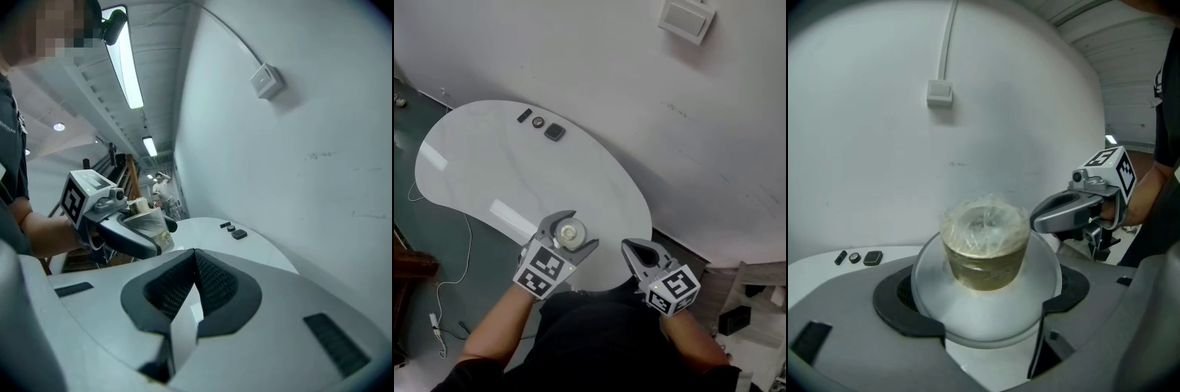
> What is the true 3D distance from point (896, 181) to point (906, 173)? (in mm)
48 millimetres
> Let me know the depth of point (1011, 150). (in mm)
526 millimetres
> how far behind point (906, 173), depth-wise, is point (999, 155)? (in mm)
131 millimetres
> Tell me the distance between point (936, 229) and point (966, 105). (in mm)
538 millimetres
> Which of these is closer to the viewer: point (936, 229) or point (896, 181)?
point (896, 181)
